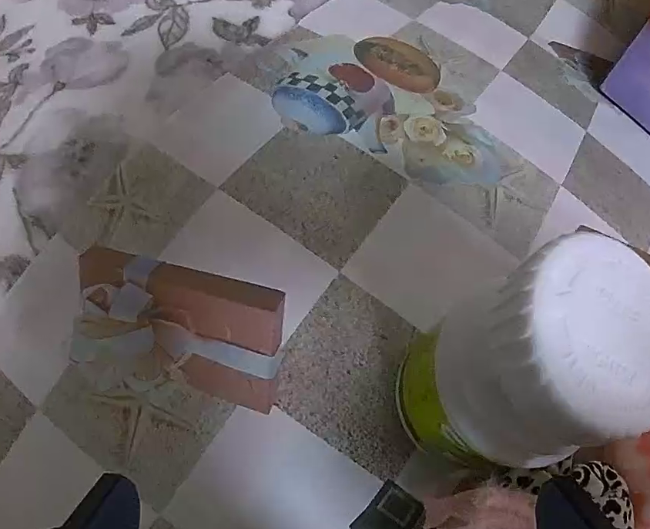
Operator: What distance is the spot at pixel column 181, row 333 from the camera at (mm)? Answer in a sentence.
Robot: From where the picture was taken, the spot at pixel column 181, row 333 is about 182 mm away.
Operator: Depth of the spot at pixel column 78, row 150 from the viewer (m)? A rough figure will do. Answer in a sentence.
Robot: The estimated depth of the spot at pixel column 78, row 150 from the camera is 0.21 m.
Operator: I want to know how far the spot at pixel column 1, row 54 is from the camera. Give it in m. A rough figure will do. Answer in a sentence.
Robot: Looking through the camera, the spot at pixel column 1, row 54 is about 0.24 m away.
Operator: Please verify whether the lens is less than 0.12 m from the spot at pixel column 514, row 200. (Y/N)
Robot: N
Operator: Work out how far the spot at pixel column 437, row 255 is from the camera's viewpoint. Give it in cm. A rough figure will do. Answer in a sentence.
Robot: The spot at pixel column 437, row 255 appears at a camera distance of 21 cm.
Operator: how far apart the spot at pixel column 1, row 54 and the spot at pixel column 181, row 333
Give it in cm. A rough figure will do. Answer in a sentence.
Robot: The real-world distance between the spot at pixel column 1, row 54 and the spot at pixel column 181, row 333 is approximately 25 cm.
